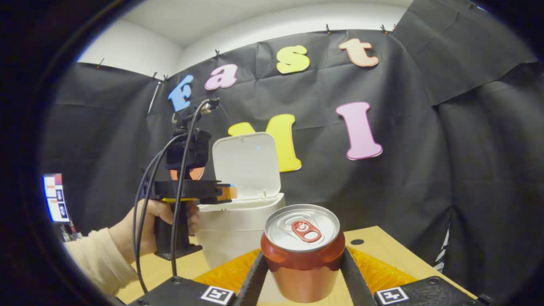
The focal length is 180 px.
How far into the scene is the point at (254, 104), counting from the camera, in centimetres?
92.7 centimetres
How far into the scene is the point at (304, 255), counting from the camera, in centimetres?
8.9 centimetres
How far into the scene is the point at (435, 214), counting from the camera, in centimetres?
50.5 centimetres
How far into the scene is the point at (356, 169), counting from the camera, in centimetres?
69.0 centimetres
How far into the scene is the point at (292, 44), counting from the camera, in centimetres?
94.0 centimetres
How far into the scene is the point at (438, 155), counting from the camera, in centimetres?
53.2 centimetres
